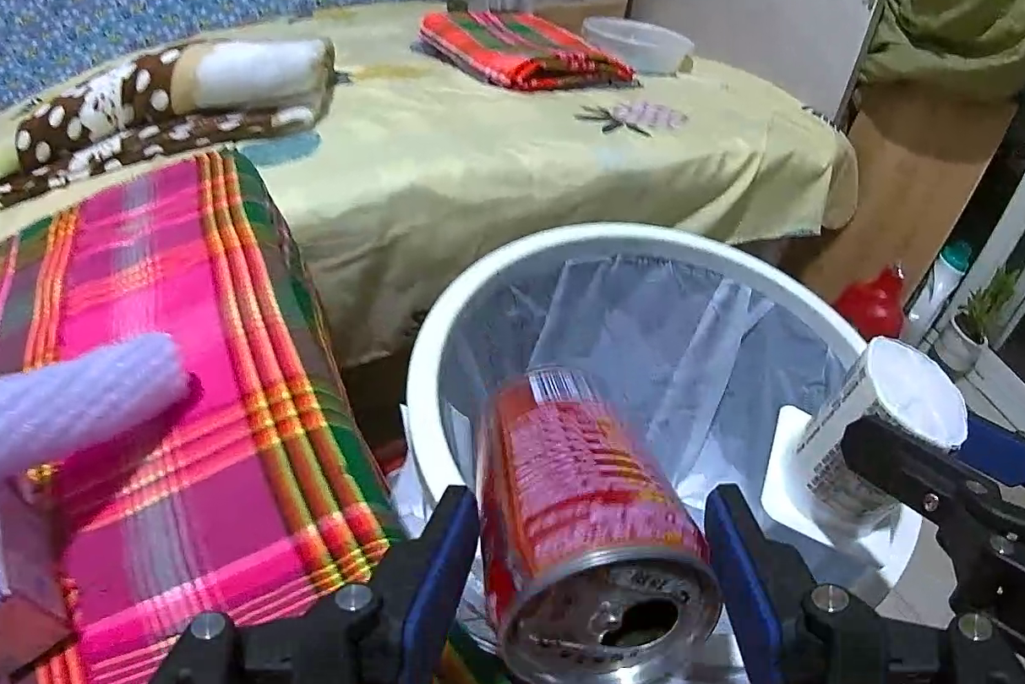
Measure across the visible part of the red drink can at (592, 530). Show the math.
Real size ≈ 4.2 cm
Edges: (484, 561), (683, 506)
Size in pixels = √((683 − 484)² + (561 − 506)²) = 206 px
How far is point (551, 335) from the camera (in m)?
0.314
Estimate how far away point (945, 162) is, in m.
0.768
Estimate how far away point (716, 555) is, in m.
0.098
